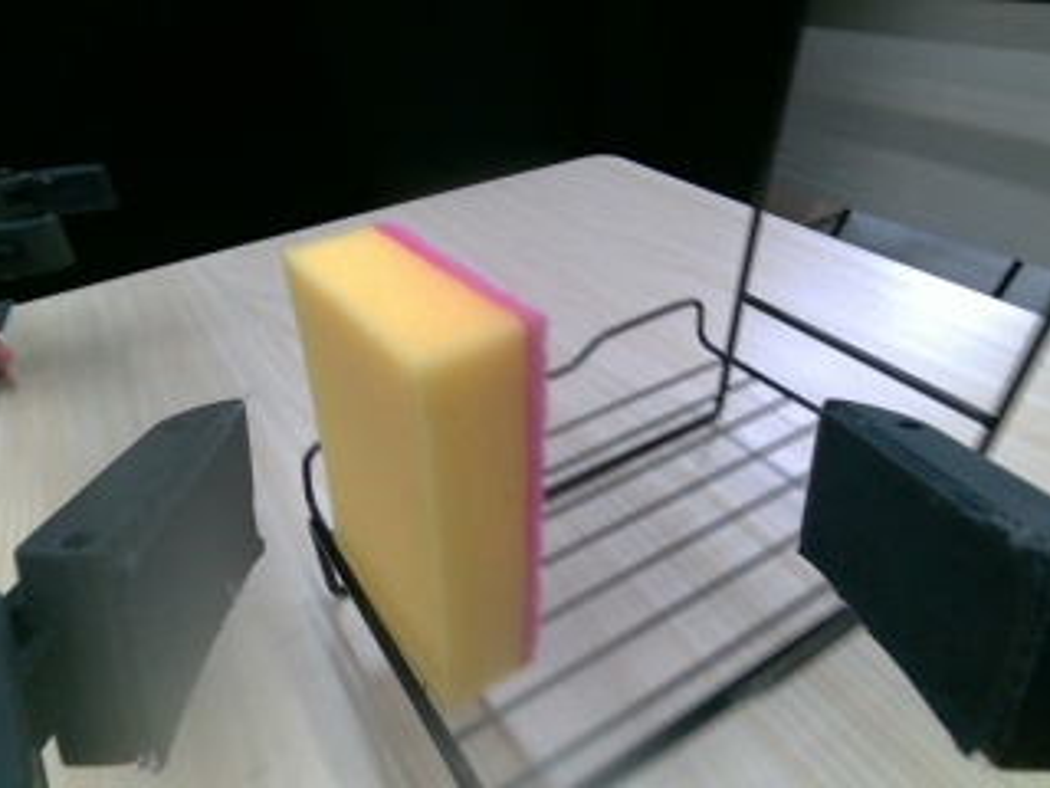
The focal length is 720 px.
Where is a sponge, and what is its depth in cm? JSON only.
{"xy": [421, 336], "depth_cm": 13.4}
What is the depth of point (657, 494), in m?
0.29
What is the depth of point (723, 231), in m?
0.50
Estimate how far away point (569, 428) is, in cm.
33.4
